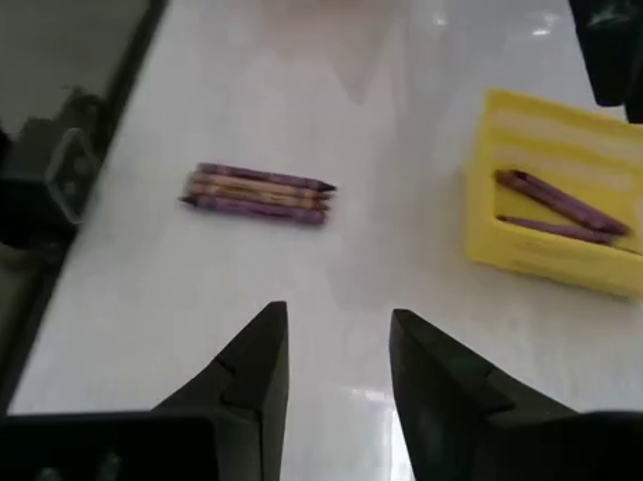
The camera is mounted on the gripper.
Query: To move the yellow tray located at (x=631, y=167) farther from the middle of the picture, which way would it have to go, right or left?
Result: right
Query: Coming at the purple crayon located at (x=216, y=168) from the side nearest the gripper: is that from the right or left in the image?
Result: right
